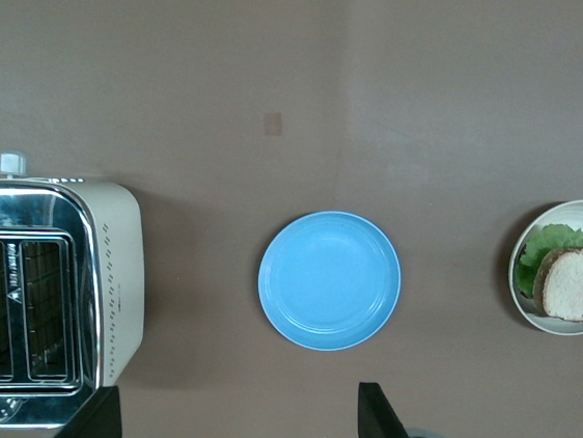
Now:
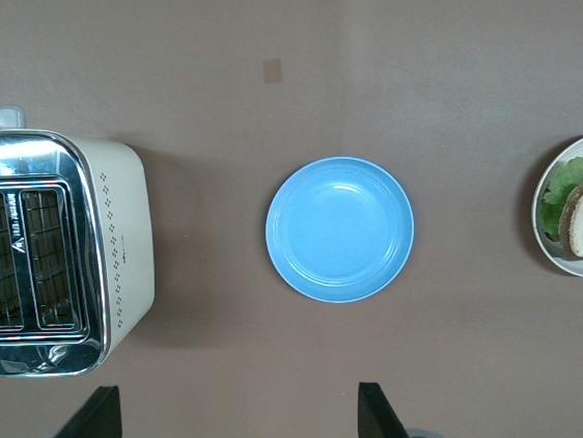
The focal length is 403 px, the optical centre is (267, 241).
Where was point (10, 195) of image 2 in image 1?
[11, 245]
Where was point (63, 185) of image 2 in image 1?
[67, 238]
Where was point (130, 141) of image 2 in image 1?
[127, 182]
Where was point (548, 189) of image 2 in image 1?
[524, 251]
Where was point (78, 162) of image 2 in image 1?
[82, 215]
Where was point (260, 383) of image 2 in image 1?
[244, 426]
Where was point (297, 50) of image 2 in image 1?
[297, 106]
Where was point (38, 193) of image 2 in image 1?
[38, 243]
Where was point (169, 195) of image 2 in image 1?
[163, 237]
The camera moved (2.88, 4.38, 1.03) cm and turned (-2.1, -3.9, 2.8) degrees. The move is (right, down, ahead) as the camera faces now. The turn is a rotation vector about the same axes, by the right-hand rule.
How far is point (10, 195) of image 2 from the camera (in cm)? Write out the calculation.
In image 1: (11, 245)
Lens distortion: small
With the camera's turn undone = (11, 245) rotated by (2.1, 3.9, -2.8) degrees = (48, 242)
Parallax in y = 242 − 195 = 47 px
Pixels from centre = 242 − 241 = 1 px
Depth = (focal length × move down − pixels from centre × move ahead) / parallax = (403 × 4.38 − 1 × 1.03) / 47 = (1765.14 − 1.03) / 47 = 1764.11 / 47 = 37.5 cm
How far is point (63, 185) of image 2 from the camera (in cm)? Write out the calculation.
In image 1: (67, 238)
Lens distortion: small
With the camera's turn undone = (67, 238) rotated by (2.1, 3.9, -2.8) degrees = (100, 232)
Parallax in y = 232 − 185 = 47 px
Pixels from centre = 232 − 241 = -9 px
Depth = (focal length × move down − pixels from centre × move ahead) / parallax = (403 × 4.38 − (-9) × 1.03) / 47 = (1765.14 − (-9.27)) / 47 = 1774.41 / 47 = 37.8 cm
